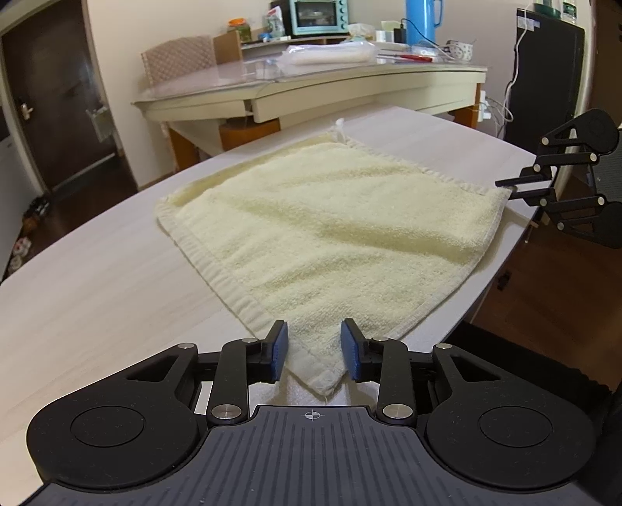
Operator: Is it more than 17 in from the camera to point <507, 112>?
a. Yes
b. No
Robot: a.
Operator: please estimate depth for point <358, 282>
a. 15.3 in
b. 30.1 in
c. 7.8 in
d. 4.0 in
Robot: c.
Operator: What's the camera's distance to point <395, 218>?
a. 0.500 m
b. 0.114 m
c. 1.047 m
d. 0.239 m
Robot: d.
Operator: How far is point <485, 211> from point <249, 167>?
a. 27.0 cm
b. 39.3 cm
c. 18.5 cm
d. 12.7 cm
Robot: a.
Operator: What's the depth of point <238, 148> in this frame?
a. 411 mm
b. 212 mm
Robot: a.
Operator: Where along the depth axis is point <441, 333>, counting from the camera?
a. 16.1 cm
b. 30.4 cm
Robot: a.
